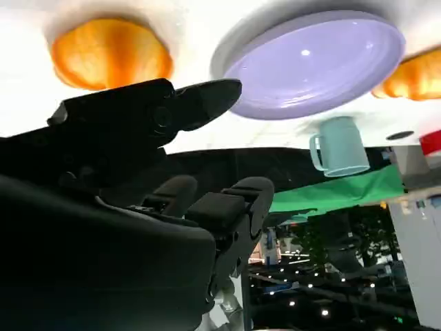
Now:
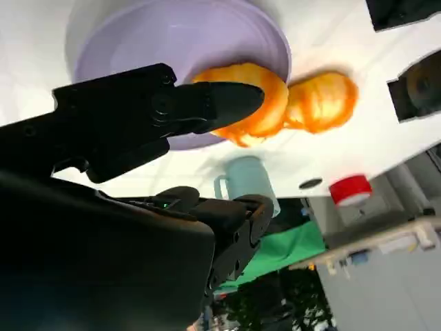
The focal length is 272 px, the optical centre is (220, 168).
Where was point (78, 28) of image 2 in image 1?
[229, 43]
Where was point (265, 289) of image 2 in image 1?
[332, 222]
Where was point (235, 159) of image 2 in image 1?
[329, 120]
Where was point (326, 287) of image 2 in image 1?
[395, 225]
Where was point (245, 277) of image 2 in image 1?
[317, 212]
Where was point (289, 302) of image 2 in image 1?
[355, 235]
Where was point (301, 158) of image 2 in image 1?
[395, 115]
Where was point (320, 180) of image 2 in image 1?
[411, 132]
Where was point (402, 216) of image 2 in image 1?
out of view
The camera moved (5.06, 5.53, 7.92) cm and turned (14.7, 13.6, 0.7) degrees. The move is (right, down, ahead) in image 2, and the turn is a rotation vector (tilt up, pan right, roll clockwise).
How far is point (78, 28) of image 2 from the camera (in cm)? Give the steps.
Same point in image 1: (229, 43)
Lens distortion: small
Corrected for the turn = (229, 43) rotated by (-14.7, -13.6, -0.7) degrees = (164, 119)
Parallax in y = 119 − 28 = 91 px
Pixels from centre = 119 − 168 = -49 px
Depth = (focal length × move down − pixels from centre × move ahead) ÷ parallax = (272 × 5.53 − (-49) × 7.92) ÷ 91 = (1504.16 − (-388.08)) ÷ 91 = 1892.24 ÷ 91 = 20.8 cm
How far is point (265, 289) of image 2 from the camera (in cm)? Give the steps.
Same point in image 1: (332, 222)
Lens distortion: small
Corrected for the turn = (332, 222) rotated by (-14.7, -13.6, -0.7) degrees = (269, 293)
Parallax in x = 269 − 265 = 4 px, too small to triangulate
Depth ≈ 218.1 cm
